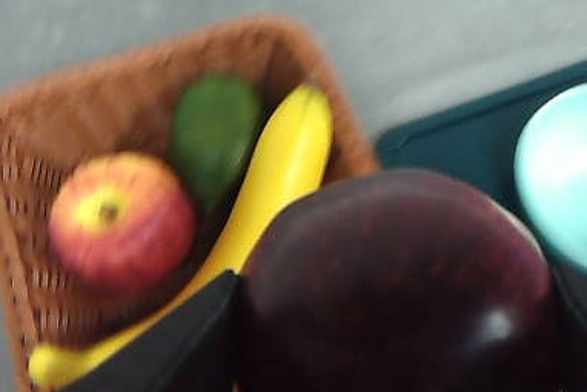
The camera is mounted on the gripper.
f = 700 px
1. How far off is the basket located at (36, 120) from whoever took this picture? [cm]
39.7 cm
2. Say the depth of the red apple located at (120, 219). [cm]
34.8 cm
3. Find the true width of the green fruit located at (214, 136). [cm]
4.5 cm
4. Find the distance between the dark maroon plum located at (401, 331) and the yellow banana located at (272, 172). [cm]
28.9 cm
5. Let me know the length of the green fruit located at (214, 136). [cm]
7.0 cm
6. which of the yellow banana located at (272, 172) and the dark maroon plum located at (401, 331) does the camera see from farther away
The yellow banana
